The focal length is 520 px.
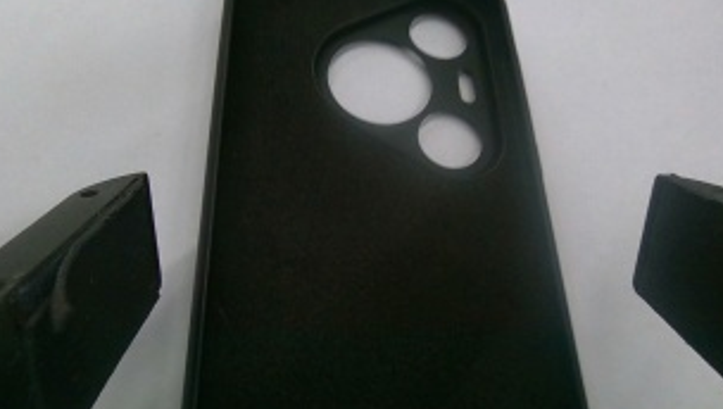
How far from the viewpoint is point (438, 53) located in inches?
5.98

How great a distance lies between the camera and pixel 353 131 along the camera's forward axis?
13.3cm

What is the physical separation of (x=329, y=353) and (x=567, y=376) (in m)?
0.052

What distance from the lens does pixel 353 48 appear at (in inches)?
5.79

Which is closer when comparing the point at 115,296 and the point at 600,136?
the point at 115,296

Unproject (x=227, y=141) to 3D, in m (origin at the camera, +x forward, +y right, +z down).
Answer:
(0.125, -0.033, -0.015)

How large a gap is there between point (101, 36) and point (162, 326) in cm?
8.1

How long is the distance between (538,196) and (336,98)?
5.8 centimetres

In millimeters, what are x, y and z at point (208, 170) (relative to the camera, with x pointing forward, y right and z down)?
(118, -36, -8)

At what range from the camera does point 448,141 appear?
0.139 metres

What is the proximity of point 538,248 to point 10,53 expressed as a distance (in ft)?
0.465

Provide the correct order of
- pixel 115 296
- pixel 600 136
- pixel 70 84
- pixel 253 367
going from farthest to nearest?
pixel 600 136
pixel 70 84
pixel 253 367
pixel 115 296

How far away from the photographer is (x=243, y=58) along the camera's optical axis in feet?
0.445

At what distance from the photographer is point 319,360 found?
10.7 cm

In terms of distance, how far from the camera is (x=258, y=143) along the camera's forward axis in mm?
126

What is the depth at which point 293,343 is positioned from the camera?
10.8cm

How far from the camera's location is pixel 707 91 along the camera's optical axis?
0.537 ft

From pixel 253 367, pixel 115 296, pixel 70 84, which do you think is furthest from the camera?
pixel 70 84

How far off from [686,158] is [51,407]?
163 millimetres

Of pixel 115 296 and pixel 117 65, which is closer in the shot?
pixel 115 296

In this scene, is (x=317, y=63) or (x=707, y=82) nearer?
(x=317, y=63)

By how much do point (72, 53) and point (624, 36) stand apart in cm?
16.6

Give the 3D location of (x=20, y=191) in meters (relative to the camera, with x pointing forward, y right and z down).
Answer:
(0.113, -0.077, -0.003)
